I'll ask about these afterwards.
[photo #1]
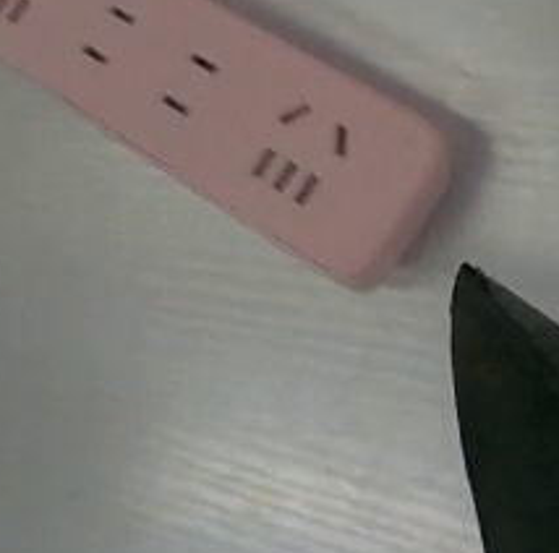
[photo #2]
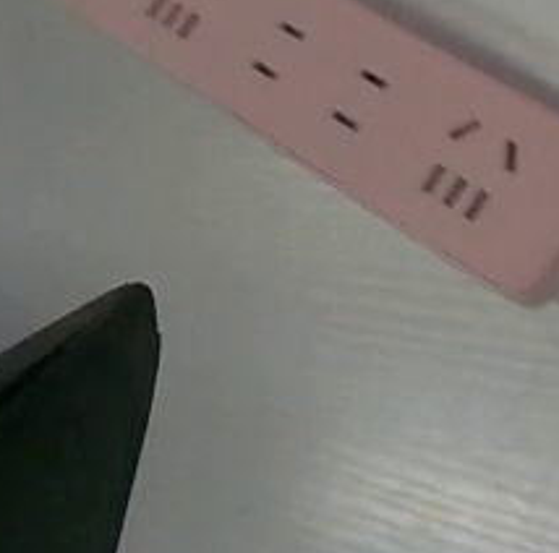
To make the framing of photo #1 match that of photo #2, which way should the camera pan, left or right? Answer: left
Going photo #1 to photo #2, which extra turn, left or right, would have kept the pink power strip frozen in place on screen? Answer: right
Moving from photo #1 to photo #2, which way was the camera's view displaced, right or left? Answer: left
